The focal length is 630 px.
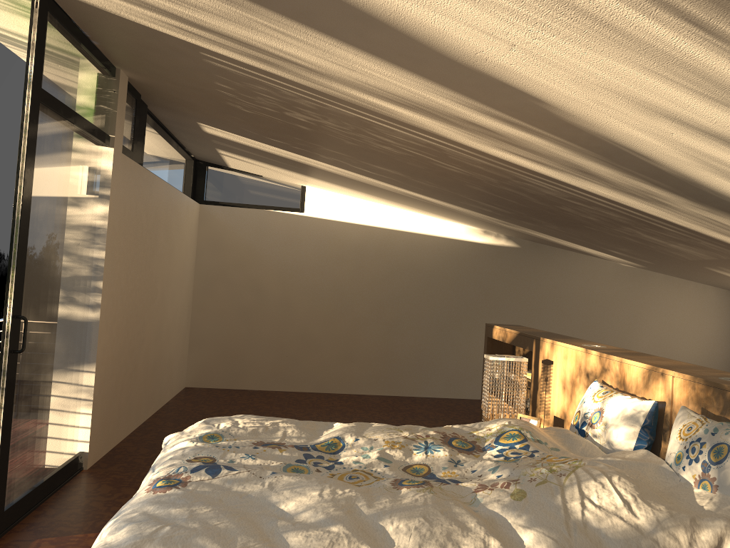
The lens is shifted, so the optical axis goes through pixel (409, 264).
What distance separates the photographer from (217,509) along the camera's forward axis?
175 centimetres

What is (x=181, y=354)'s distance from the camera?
21.1 ft

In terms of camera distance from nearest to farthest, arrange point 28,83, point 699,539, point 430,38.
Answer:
point 699,539 < point 430,38 < point 28,83

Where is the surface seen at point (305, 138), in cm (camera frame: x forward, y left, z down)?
(470, 77, -94)

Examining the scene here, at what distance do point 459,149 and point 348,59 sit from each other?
1.29m

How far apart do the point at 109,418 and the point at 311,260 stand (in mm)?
3139

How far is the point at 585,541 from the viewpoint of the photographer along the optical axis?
1.67 metres

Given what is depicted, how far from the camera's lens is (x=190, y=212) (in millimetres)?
6388

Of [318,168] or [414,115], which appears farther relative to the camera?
[318,168]

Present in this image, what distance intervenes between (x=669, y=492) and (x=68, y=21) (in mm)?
3395

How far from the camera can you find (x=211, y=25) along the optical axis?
112 inches

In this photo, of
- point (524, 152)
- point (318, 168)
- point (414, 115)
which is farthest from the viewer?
point (318, 168)

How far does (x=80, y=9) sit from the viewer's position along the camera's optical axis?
302 centimetres

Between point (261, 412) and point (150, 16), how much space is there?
3823 mm

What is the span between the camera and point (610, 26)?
6.74 feet

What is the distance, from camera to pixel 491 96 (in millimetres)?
2935

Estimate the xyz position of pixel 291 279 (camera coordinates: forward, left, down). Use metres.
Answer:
(6.97, 1.30, 0.16)

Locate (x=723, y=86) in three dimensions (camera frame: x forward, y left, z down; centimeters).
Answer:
(230, -115, -65)

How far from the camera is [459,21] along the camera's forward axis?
88.7 inches

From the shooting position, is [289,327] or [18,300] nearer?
[18,300]

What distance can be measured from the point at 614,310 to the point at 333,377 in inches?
134

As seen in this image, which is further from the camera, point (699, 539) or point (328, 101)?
point (328, 101)

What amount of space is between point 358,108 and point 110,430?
273 cm
